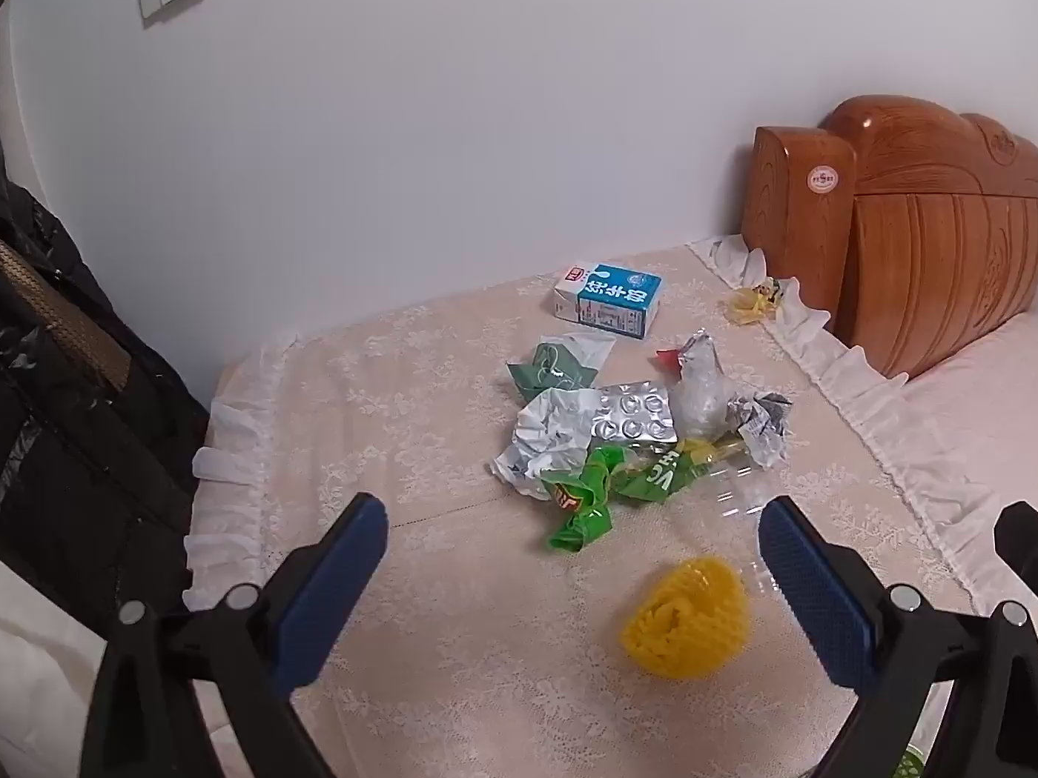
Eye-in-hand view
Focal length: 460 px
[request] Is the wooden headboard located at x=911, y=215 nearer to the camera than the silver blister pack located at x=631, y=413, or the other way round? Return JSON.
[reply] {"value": "silver blister pack"}
